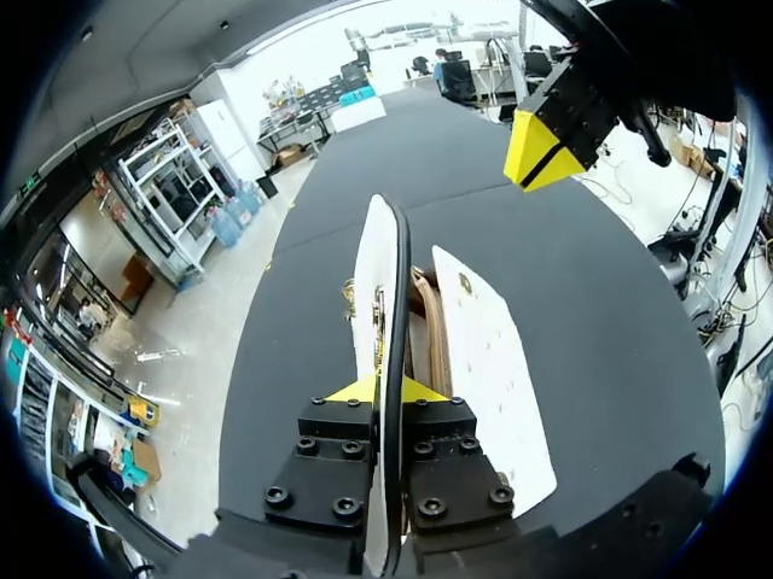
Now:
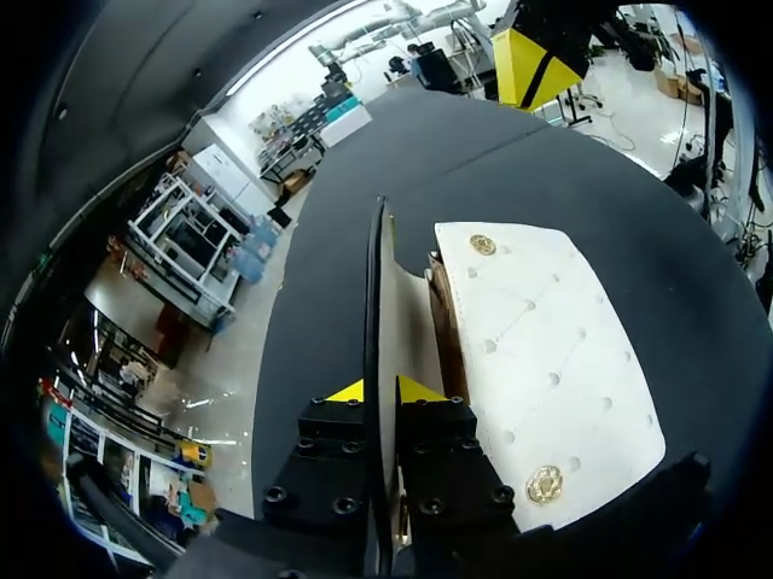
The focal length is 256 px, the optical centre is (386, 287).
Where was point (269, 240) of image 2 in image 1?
[253, 208]
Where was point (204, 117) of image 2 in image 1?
[218, 71]
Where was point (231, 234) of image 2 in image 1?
[216, 194]
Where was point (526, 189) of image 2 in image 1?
[523, 233]
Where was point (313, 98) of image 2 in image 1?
[329, 77]
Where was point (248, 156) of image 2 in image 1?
[250, 119]
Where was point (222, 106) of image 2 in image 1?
[239, 64]
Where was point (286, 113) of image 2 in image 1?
[299, 86]
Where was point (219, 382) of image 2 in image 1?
[175, 341]
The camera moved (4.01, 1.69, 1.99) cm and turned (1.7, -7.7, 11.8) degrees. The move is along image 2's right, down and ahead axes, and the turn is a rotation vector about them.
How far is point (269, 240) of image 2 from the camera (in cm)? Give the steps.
In image 1: (253, 208)
Lens distortion: too large to triangulate
Depth by eye ≈ 340.3 cm
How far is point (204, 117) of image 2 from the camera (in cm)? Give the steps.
In image 1: (218, 71)
Lens distortion: too large to triangulate
Depth by eye ≈ 355.9 cm
